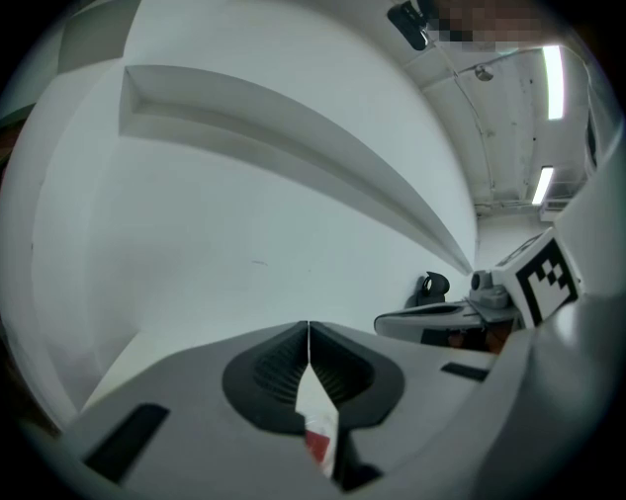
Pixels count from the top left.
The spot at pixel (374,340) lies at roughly 0.07 meters from the camera.
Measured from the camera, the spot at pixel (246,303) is 0.41 meters away.
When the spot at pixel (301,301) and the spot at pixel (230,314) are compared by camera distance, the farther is the spot at pixel (301,301).
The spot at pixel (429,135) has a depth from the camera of 0.81 meters.
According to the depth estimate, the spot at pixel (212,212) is 0.35 meters from the camera.
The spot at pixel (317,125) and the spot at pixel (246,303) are 0.58 meters apart.
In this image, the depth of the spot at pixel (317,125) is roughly 0.37 meters.
